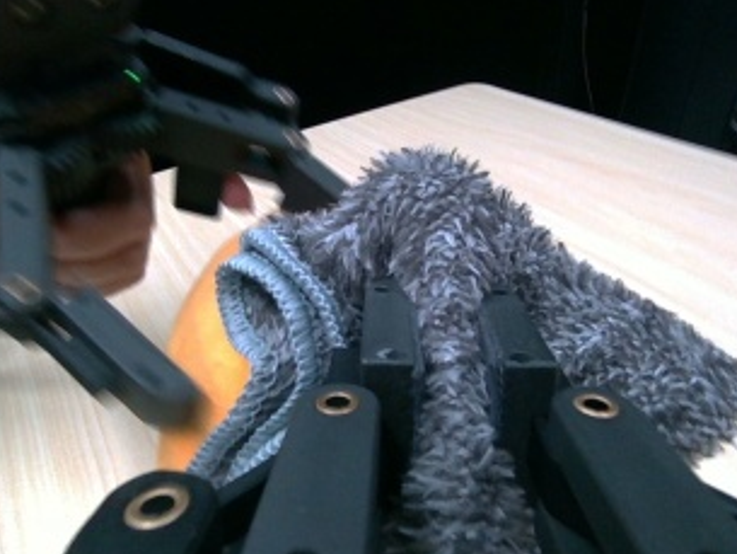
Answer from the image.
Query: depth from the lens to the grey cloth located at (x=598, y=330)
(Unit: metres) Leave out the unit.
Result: 0.095
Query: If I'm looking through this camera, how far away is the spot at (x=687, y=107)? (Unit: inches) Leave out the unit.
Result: 51.9
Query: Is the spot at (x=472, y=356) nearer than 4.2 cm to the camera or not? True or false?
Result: False
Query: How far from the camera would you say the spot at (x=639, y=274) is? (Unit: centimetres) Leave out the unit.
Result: 33.6
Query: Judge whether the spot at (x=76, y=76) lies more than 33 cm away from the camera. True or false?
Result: False
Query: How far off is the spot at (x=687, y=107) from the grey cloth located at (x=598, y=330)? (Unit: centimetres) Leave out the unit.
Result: 151.5
